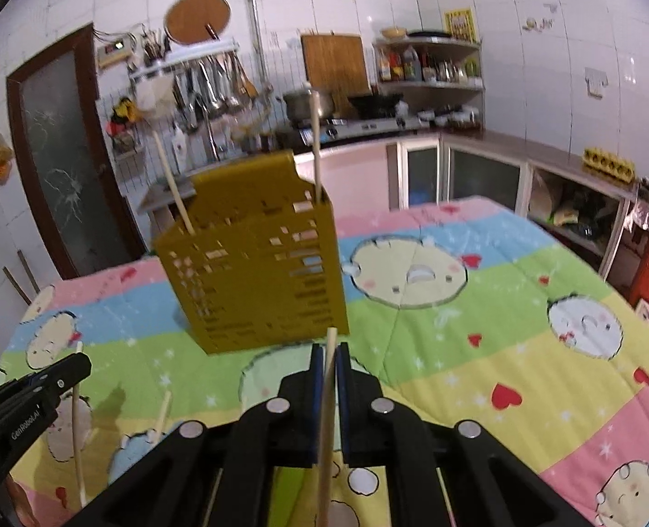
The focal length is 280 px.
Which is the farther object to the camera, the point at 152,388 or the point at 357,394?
the point at 152,388

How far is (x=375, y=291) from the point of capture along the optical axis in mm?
311

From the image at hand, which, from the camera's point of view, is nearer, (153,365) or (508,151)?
(153,365)

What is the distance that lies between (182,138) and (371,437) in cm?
157.8

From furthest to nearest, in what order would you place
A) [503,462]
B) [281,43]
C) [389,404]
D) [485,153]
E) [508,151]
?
[281,43]
[485,153]
[508,151]
[389,404]
[503,462]

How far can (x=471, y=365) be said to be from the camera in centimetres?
20.4

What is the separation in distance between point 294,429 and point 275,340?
0.668 feet

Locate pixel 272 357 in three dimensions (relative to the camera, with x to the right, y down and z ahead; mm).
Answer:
(-49, 88, 252)

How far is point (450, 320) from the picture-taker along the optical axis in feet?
0.825

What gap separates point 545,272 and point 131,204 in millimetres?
1750

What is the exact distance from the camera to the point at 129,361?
259mm

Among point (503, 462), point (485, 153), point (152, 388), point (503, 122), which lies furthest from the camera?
point (503, 122)

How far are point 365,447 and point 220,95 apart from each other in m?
1.601

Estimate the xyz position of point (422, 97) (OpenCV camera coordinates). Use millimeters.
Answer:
(733, -1267, 1783)

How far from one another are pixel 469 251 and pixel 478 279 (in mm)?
63

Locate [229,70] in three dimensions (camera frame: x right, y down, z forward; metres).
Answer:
(-0.515, -1.053, 1.203)

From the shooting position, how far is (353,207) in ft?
4.627

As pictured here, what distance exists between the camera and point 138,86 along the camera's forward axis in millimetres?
938

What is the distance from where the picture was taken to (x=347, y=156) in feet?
4.108

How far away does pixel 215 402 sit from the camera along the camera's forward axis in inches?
8.36

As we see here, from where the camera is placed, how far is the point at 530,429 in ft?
0.462

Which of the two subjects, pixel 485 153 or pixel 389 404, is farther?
pixel 485 153

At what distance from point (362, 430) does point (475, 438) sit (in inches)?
1.21
